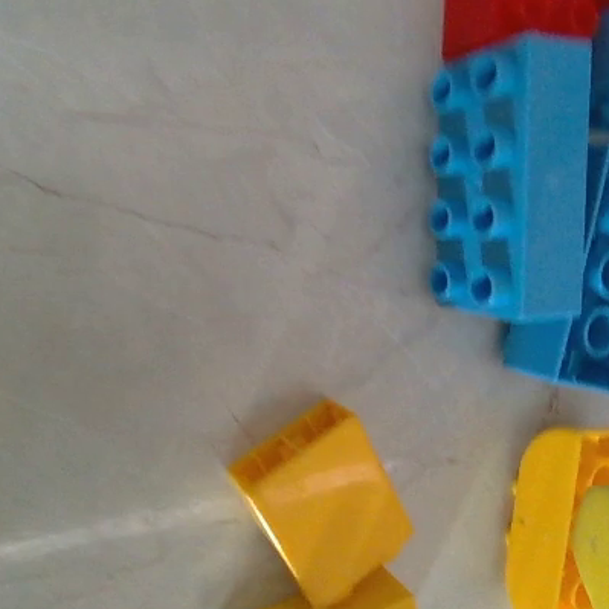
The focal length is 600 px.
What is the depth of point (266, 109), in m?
0.14
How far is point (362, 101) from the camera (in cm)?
15.0
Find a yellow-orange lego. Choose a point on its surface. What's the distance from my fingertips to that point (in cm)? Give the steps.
Where the fingertips would meet: pixel (283, 518), depth ≈ 9.3 cm
Yellow-orange lego: pixel (319, 492), depth ≈ 13.8 cm
Ahead = object depth - fingertip depth = 13.8 - 9.3 = 4.5 cm
Right of the fingertips ≈ 0.9 cm
Down from the fingertips ≈ 1.1 cm
Distance = sqrt(ahead^2 + right^2 + down^2) = sqrt(4.5^2 + 0.9^2 + 1.1^2) = 4.7 cm
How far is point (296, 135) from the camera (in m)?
0.14
